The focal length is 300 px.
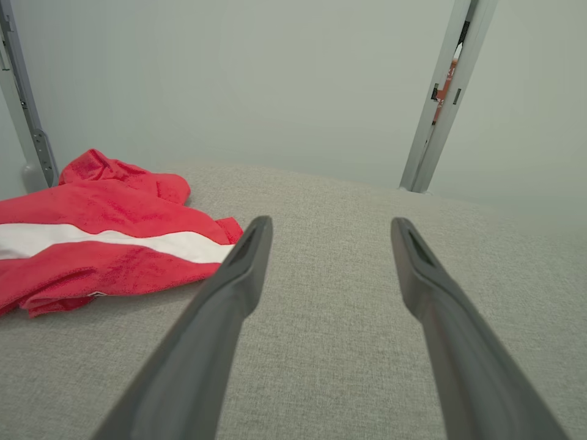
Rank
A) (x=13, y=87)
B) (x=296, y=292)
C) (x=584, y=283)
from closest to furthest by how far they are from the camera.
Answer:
1. (x=296, y=292)
2. (x=584, y=283)
3. (x=13, y=87)

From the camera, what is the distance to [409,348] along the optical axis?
218 millimetres

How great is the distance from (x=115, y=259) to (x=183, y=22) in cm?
63.5

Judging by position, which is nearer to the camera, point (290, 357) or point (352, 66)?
point (290, 357)

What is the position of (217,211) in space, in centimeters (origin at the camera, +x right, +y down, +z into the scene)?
(-8.6, -1.1, 35.1)

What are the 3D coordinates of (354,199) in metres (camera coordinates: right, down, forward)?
(0.083, -0.029, 0.402)

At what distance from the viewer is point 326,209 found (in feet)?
1.213

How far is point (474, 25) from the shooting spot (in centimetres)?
55.6

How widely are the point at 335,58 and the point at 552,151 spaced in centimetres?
56.8

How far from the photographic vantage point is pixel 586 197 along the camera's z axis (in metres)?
0.693

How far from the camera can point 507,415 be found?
0.047 meters

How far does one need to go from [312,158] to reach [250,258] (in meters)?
0.703

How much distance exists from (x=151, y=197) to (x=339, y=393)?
0.247 meters

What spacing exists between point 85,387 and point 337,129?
0.658 meters

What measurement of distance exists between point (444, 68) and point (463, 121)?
13.2cm

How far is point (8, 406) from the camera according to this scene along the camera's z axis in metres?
0.179

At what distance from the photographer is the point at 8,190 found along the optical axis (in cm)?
61.9

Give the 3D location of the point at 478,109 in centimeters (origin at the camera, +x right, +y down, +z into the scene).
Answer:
(42.4, -25.4, 63.6)

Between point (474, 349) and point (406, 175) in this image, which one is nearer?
point (474, 349)

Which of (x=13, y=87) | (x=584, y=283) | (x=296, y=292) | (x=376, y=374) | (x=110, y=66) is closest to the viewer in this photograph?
(x=376, y=374)

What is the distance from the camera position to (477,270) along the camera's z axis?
0.960 ft

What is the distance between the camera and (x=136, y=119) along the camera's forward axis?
0.786 meters

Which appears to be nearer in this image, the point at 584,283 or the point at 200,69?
the point at 584,283
